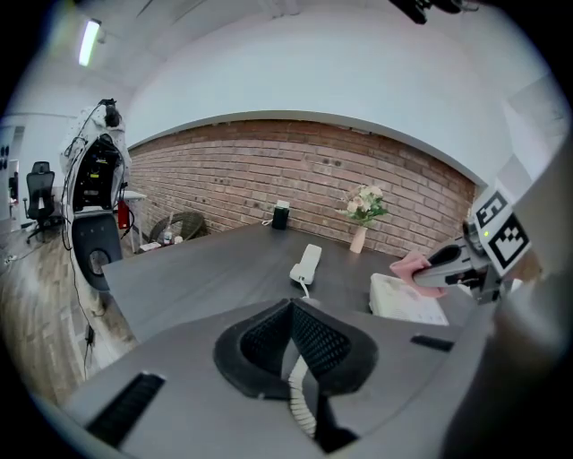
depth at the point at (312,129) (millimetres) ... 714
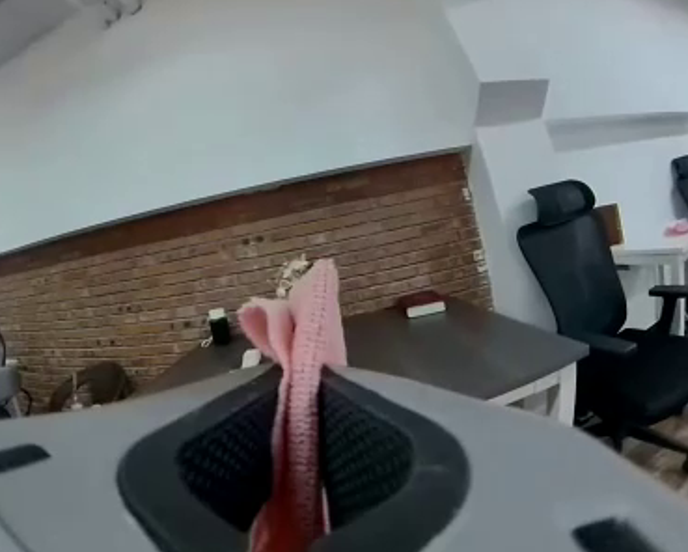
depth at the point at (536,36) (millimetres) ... 941
